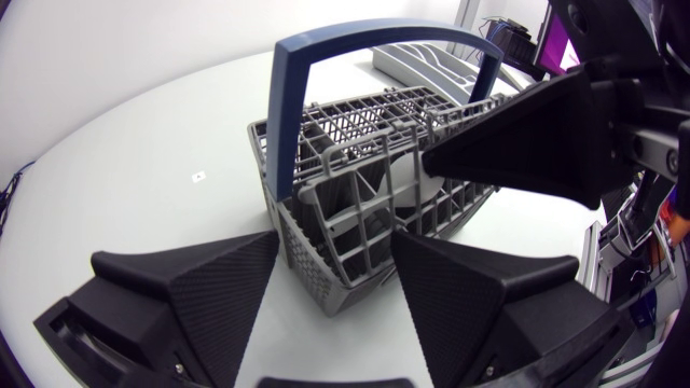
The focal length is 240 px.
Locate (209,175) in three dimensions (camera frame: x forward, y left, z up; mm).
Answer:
(298, 168, 1)

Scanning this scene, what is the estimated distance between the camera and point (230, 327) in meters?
0.063

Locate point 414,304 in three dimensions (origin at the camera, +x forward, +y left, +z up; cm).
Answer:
(8.3, -3.1, -5.1)

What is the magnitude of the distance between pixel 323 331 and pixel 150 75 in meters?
0.637

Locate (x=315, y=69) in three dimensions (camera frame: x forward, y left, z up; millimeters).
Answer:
(539, 46, 252)

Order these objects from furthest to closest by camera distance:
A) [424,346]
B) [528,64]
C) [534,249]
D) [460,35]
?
[528,64] → [534,249] → [460,35] → [424,346]

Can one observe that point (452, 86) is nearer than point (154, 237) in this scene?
No

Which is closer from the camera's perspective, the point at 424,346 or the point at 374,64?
the point at 424,346

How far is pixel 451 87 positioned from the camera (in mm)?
499

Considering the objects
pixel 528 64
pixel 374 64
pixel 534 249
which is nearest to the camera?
pixel 534 249

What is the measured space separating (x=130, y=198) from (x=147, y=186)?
0.032 metres

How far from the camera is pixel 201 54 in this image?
0.498 metres

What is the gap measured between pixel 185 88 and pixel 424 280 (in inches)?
22.30

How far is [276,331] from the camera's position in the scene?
0.609 ft

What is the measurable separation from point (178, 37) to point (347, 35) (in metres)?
0.571

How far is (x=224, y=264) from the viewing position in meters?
0.064

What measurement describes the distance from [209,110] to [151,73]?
0.842 ft

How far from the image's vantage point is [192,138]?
0.343 m

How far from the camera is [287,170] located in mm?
133

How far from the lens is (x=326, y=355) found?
17.5 centimetres

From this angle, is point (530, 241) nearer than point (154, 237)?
No

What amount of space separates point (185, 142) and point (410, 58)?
21.41 inches

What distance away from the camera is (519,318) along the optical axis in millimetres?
35
